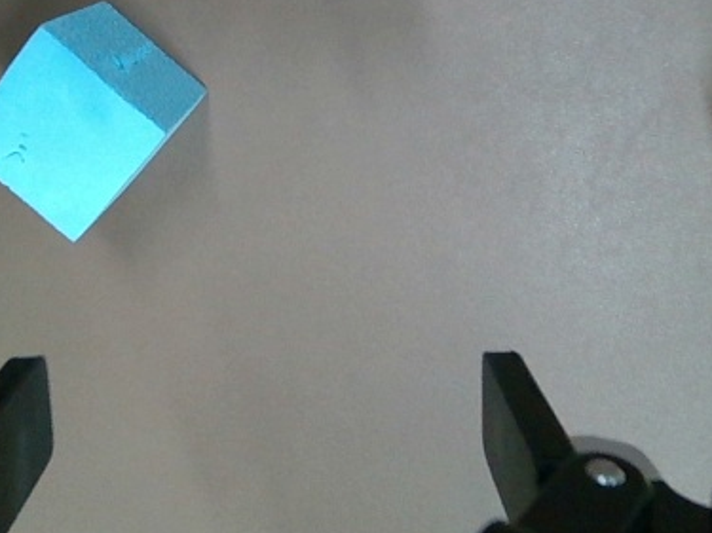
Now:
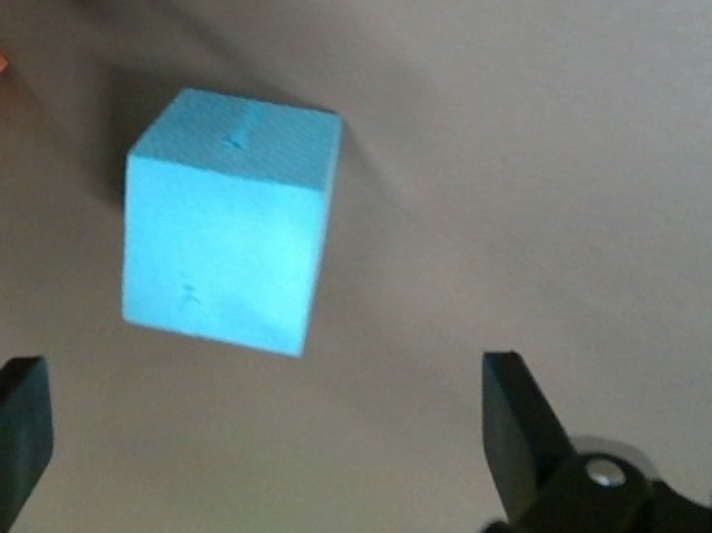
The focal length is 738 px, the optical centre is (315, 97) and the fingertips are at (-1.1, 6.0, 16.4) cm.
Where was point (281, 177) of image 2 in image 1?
[142, 106]
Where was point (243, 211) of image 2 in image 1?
[101, 114]
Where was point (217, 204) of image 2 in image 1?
[84, 98]
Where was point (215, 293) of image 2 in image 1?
[40, 161]
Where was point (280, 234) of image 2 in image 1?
[117, 145]
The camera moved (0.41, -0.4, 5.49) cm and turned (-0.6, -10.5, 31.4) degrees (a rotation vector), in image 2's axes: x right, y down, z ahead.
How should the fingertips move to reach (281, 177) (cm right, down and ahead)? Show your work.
Same point in image 1: (142, 106)
Lens distortion: small
Corrected for the turn = (142, 106) rotated by (0.6, 10.5, -31.4) degrees = (301, 150)
Parallax in y = 150 - 177 = -27 px
Pixels from centre = 150 - 97 = 53 px
Depth = (focal length · move down - pixels from centre · move ahead) / parallax = (738 · (-0.4) - 53 · 5.49) / (-27) = (-295.2 - 290.97) / (-27) = -586.17 / (-27) = 21.7 cm
Right of the camera = (x - centre x) · depth / focal length = (281 - 315) · 21.7 / 738 = -1.0 cm
Down from the camera = (y - centre y) · depth / focal length = (177 - 97) · 21.7 / 738 = 2.4 cm
From the fingertips = (right, down, depth) - fingertips = (-1.0, 2.4, 21.7) - (-1.1, 6.0, 16.4) = (0.1, -3.6, 5.3) cm
Between the fingers? no
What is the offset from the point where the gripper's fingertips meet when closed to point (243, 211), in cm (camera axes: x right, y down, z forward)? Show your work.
Same point in image 1: (101, 114)
Lens distortion: small
Corrected for the turn = (101, 114) rotated by (0.6, 10.5, -31.4) degrees = (272, 176)
Parallax in y = 176 - 211 = -35 px
Pixels from centre = 176 - 97 = 79 px
Depth = (focal length · move down - pixels from centre · move ahead) / parallax = (738 · (-0.4) - 79 · 5.49) / (-35) = (-295.2 - 433.71) / (-35) = -728.91 / (-35) = 20.8 cm
Right of the camera = (x - centre x) · depth / focal length = (243 - 315) · 20.8 / 738 = -2.0 cm
Down from the camera = (y - centre y) · depth / focal length = (211 - 97) · 20.8 / 738 = 3.2 cm
From the fingertips = (right, down, depth) - fingertips = (-2.0, 3.2, 20.8) - (-1.1, 6.0, 16.4) = (-0.9, -2.8, 4.4) cm
Between the fingers? no
